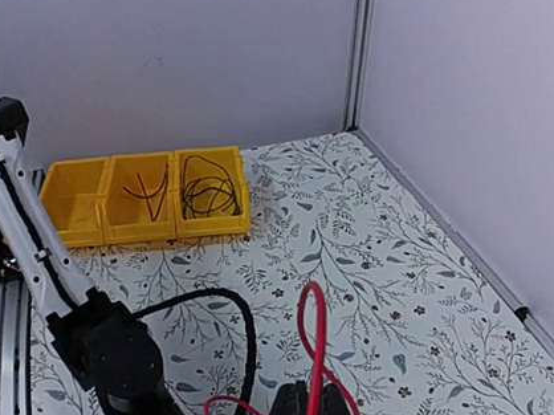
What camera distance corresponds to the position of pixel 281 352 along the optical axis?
0.59m

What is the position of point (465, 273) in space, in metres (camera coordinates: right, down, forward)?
(0.308, 0.113, 0.693)

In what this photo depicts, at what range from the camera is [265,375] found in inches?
22.05

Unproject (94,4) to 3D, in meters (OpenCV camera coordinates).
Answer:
(-0.344, -0.368, 0.735)

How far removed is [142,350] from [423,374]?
1.271 feet

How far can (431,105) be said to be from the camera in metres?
0.78

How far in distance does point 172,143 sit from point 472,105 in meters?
0.63

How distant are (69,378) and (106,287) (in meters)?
0.17

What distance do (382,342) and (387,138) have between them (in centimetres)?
49.8

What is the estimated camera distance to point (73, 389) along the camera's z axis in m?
0.53

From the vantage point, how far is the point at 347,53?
976 millimetres

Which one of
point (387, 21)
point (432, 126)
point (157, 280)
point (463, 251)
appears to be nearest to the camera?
point (157, 280)

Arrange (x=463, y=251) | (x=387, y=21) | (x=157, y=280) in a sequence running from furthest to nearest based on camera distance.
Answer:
(x=387, y=21), (x=463, y=251), (x=157, y=280)

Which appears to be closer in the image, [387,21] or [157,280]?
[157,280]

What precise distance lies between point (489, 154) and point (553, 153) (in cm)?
13.2

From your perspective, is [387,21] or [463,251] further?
[387,21]

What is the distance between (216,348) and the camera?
1.945ft

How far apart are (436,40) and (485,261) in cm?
39.6

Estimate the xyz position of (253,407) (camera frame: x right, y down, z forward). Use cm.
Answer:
(-3.1, 24.8, 52.5)

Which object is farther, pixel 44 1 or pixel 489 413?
pixel 44 1

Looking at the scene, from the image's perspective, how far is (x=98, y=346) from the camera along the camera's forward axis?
32.6 centimetres

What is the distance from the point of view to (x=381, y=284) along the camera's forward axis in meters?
0.68

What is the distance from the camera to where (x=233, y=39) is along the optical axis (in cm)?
87.0
